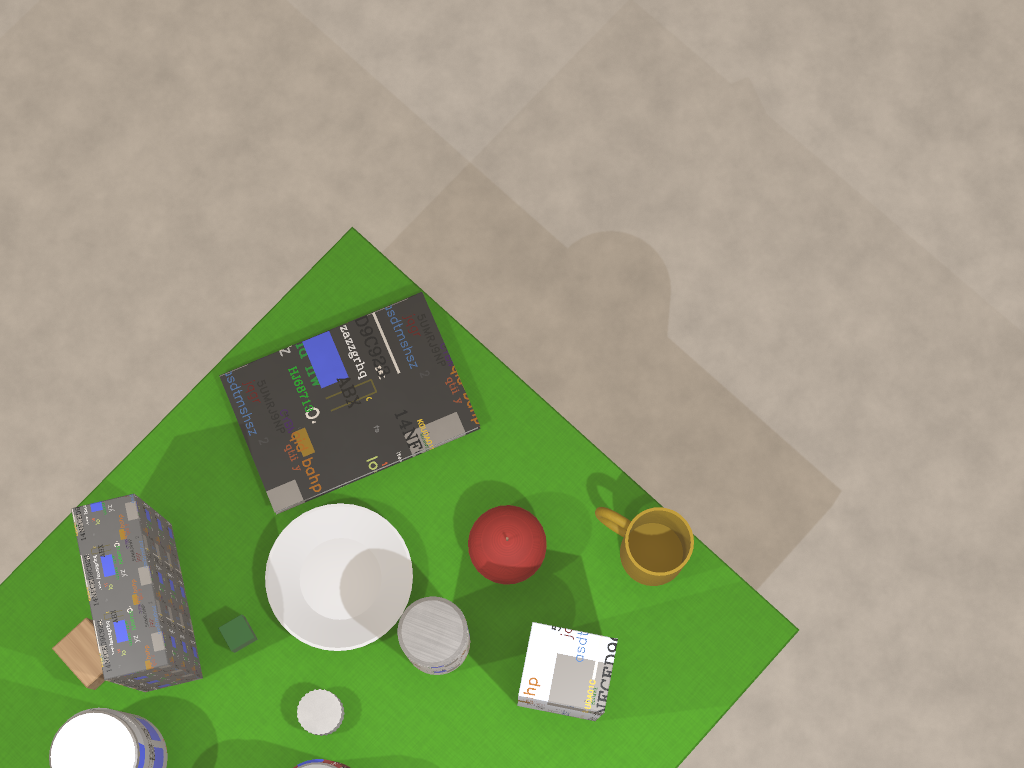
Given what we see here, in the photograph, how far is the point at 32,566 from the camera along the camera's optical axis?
1912mm

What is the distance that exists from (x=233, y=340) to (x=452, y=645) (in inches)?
36.77

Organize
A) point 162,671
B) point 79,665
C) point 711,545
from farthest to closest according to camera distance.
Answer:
1. point 711,545
2. point 79,665
3. point 162,671

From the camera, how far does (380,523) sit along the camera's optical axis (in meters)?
1.90

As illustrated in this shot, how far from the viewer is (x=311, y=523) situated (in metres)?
1.91

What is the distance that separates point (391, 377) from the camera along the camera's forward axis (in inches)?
76.32

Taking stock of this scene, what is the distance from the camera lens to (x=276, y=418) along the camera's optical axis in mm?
1929

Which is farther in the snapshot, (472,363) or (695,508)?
(695,508)

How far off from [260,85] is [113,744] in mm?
1204

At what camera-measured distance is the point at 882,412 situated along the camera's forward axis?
257.3 cm

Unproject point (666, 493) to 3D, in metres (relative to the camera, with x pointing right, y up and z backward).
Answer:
(0.208, -0.147, -2.549)

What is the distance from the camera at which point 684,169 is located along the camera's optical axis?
8.687ft

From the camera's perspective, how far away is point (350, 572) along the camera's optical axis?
6.256 ft

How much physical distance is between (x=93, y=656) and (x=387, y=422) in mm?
370

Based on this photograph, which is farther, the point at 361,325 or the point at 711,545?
the point at 711,545

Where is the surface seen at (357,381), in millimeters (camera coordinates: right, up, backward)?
(-158, 3, -1938)

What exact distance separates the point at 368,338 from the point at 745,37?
99.0 centimetres
